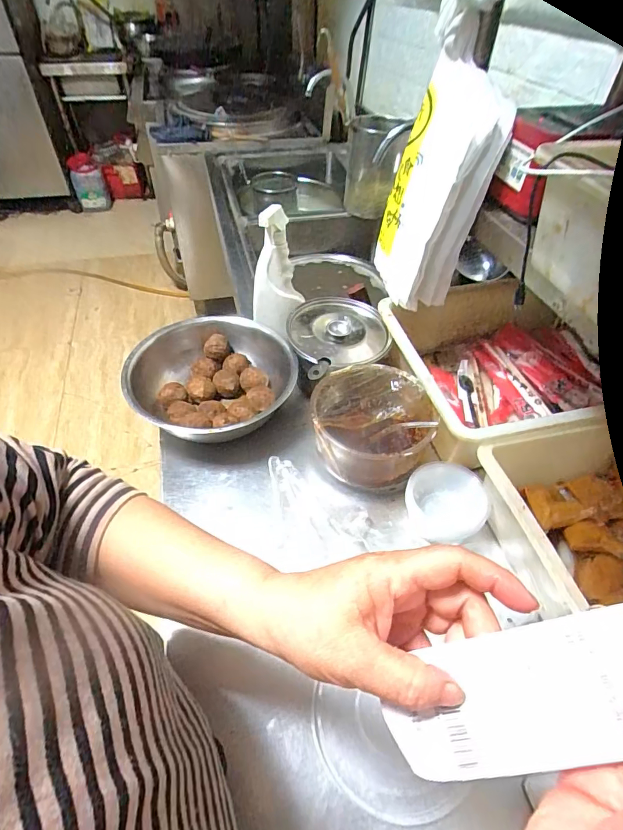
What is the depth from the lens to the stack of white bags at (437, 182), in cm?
63.5
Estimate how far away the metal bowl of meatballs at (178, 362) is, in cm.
71.3
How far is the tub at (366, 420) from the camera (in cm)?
64.4
